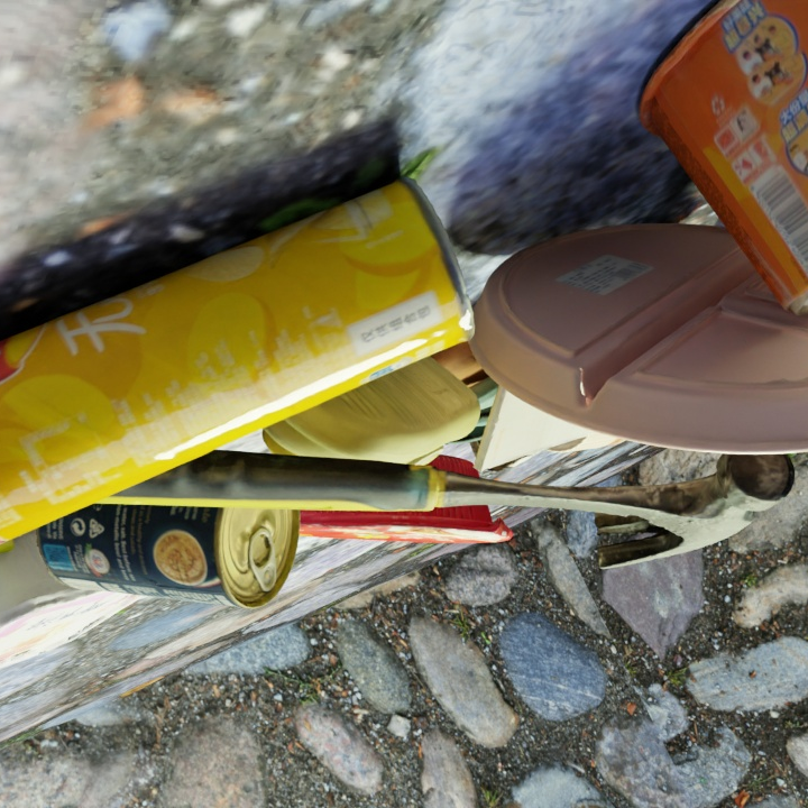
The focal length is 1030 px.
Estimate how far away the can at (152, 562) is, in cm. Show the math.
Edges: (37, 544), (296, 552)
Physical span: about 13.2 cm
Span in the image = sqrt((296 - 37)^2 + (552 - 544)^2) = 259 px
Depth = focal length * physical span / span in the image = 1030 * 13.2 / 259 = 52.5 cm
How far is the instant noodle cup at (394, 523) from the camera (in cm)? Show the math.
Edges: (299, 531), (512, 531)
Physical span: about 17.3 cm
Span in the image = 512 - 299 = 213 px
Depth = focal length * physical span / span in the image = 1030 * 17.3 / 213 = 83.7 cm
